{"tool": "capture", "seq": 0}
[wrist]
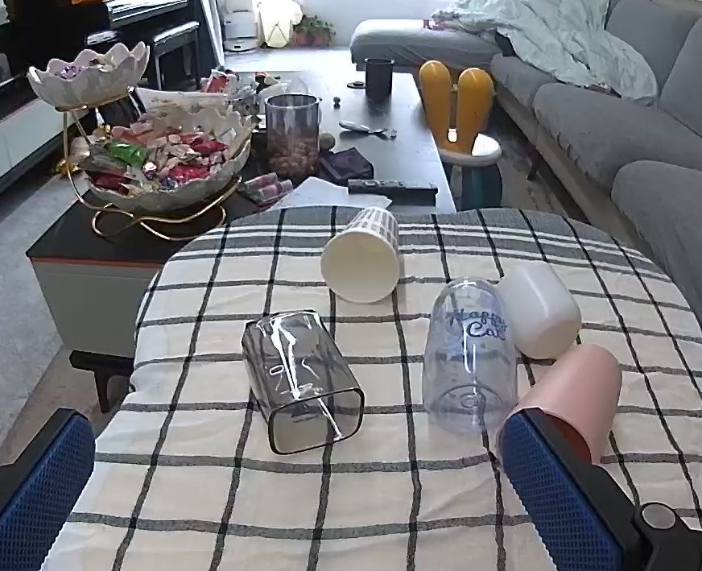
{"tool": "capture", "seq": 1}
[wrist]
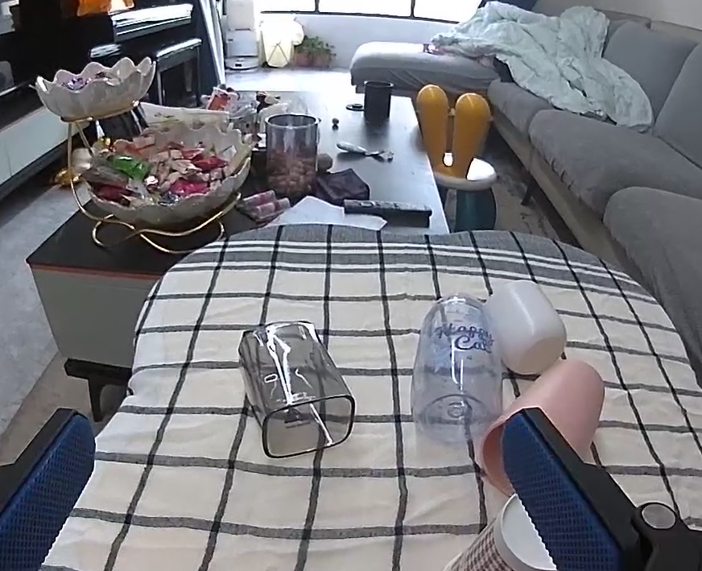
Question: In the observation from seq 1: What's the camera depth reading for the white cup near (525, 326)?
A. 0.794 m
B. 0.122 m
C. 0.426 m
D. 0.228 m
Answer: C.

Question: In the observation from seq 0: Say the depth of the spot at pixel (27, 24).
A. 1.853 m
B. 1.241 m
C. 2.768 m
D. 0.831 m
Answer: A.

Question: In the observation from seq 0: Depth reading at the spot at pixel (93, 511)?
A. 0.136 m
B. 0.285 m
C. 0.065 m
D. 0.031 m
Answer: B.

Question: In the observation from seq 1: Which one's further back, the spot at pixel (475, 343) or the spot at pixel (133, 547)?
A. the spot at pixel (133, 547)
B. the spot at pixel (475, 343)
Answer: B.

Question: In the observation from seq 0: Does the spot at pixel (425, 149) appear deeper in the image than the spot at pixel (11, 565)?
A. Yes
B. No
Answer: A.

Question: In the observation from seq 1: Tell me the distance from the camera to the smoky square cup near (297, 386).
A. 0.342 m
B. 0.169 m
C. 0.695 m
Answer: A.

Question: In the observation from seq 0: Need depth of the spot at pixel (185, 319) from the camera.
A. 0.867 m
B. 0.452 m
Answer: B.

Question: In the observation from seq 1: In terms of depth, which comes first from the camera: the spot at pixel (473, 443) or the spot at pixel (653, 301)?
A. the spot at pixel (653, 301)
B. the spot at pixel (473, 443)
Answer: B.

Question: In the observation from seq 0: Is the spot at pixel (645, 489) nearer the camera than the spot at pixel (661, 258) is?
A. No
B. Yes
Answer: B.

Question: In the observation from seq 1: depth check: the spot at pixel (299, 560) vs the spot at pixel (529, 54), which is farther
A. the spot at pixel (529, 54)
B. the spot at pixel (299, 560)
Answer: A.

